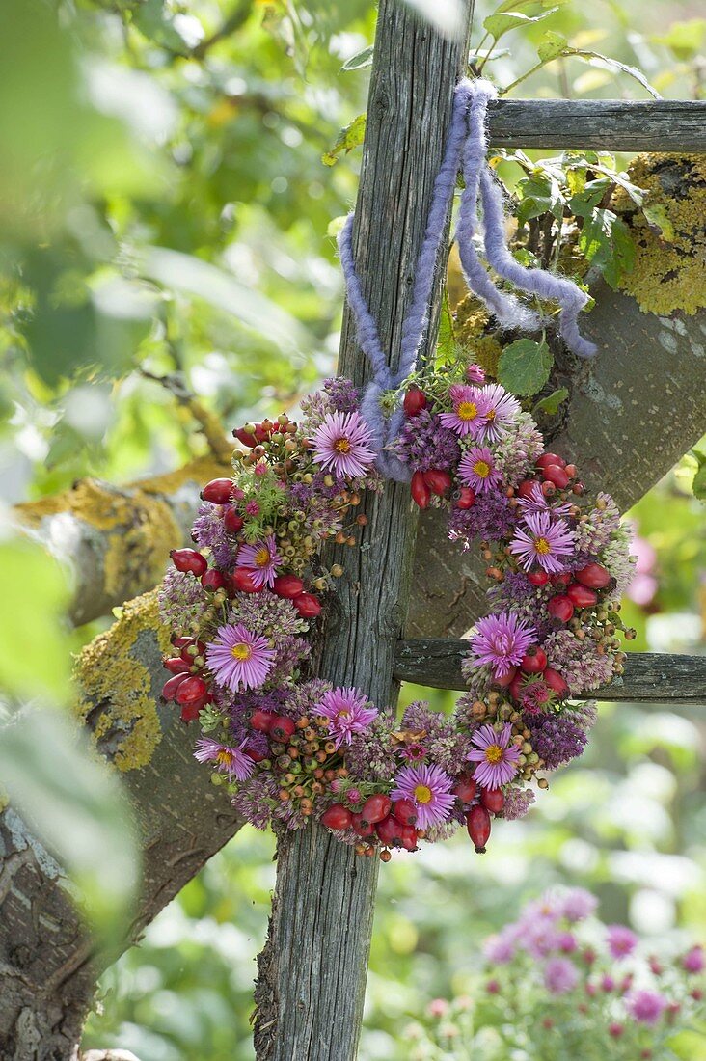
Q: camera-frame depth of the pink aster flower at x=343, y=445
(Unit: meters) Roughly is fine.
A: About 0.80 m
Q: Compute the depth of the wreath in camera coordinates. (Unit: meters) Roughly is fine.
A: About 0.81 m
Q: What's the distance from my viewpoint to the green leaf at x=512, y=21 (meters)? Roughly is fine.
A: About 0.84 m
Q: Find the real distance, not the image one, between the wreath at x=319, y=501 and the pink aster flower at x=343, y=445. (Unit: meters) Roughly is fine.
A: About 0.03 m
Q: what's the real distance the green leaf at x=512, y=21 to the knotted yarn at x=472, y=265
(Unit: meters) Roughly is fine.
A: About 0.14 m
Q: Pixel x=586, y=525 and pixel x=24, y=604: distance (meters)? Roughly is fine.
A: About 0.43 m
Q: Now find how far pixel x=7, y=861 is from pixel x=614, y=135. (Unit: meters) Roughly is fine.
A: About 0.53 m
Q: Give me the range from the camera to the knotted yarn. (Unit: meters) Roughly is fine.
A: About 0.82 m
